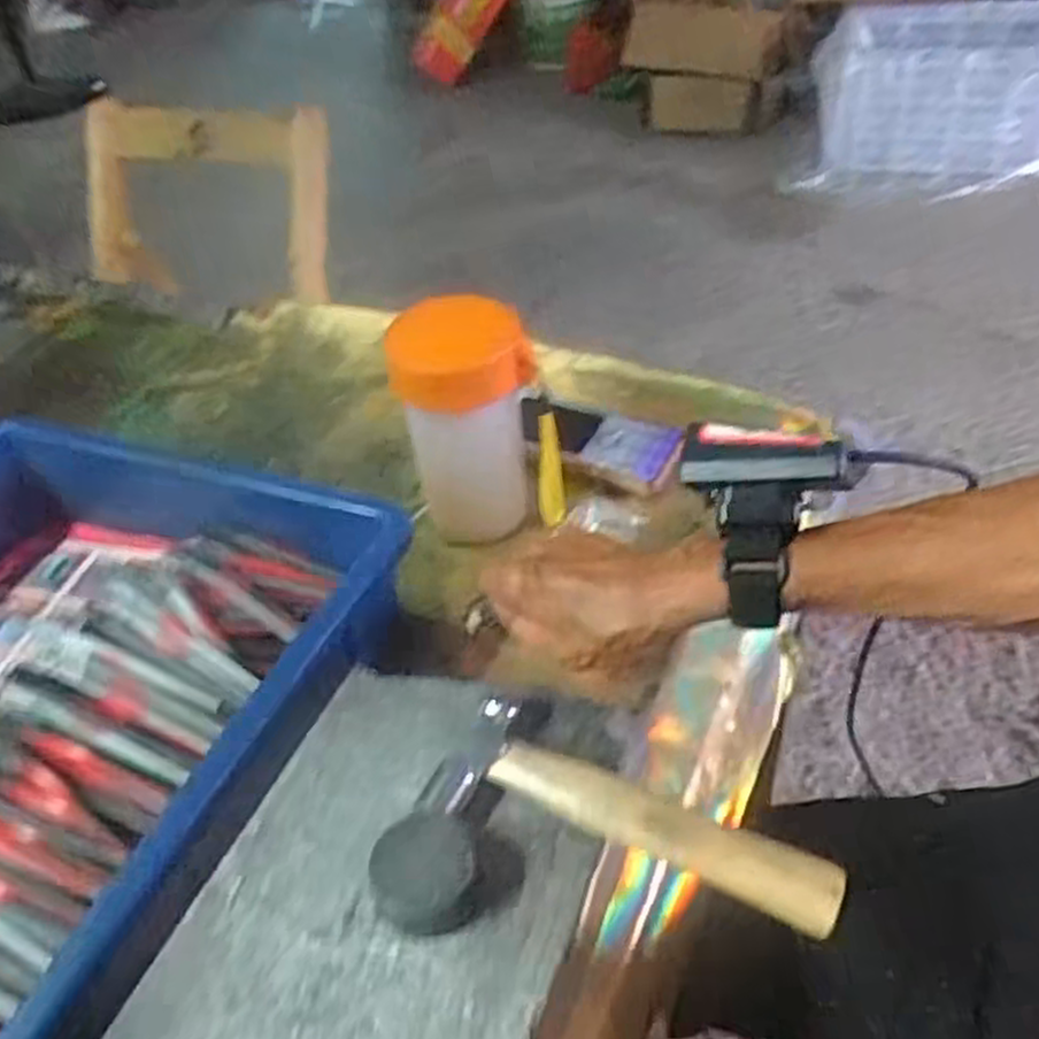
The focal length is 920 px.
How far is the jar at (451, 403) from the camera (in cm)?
51.2
